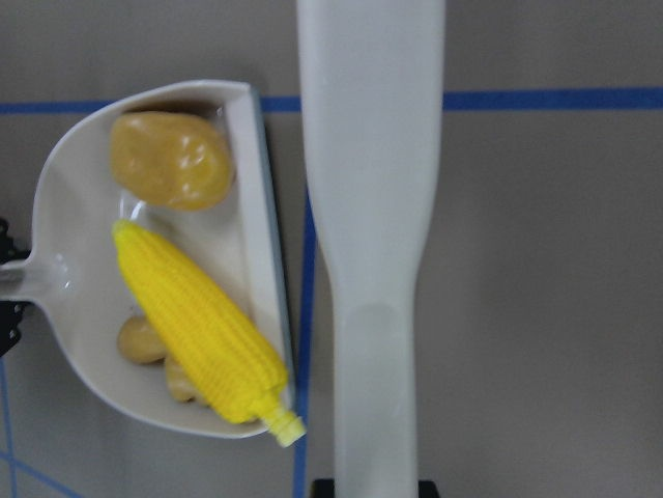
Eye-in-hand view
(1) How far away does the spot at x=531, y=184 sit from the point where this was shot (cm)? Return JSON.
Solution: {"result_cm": 25.6}
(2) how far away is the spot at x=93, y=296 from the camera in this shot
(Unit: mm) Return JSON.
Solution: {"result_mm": 387}
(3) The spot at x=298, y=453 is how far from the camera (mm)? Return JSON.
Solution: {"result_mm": 360}
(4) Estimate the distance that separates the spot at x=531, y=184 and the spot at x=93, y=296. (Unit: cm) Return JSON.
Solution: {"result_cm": 33.5}
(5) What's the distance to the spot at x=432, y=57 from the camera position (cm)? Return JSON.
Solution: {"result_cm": 11.3}
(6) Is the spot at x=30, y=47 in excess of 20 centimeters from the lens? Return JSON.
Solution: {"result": true}
